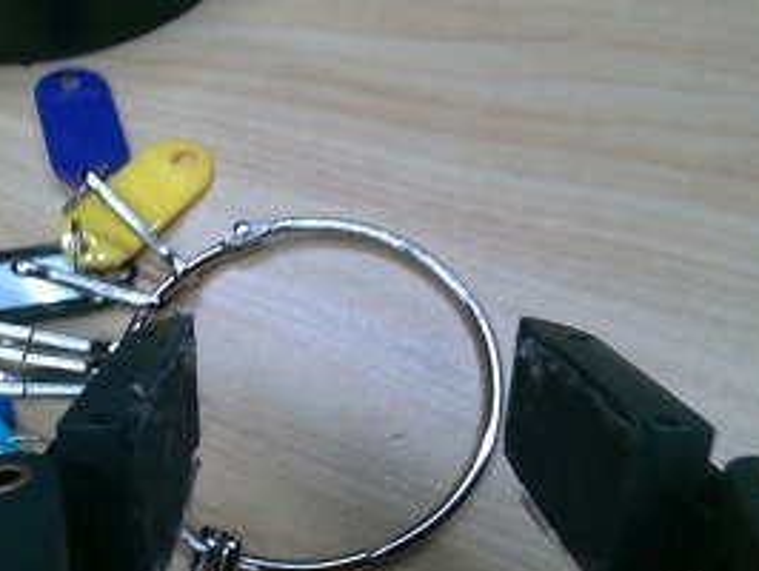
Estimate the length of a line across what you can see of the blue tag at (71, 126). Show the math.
Physical size ~ 2.1 cm
Edge pixels: (45, 135), (115, 113)
Size in pixels = sqrt((115 - 45)**2 + (135 - 113)**2) = 73 px
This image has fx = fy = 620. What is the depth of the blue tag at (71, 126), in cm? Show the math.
Depth = focal length * physical size / size in pixels = 620 * 2.1 / 73 = 17.8 cm
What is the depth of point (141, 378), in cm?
8.1
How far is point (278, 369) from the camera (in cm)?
14.4
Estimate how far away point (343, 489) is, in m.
0.13
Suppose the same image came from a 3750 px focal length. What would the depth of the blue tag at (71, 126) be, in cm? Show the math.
Depth = focal length * physical size / size in pixels = 3750 * 2.1 / 73 = 107.9 cm
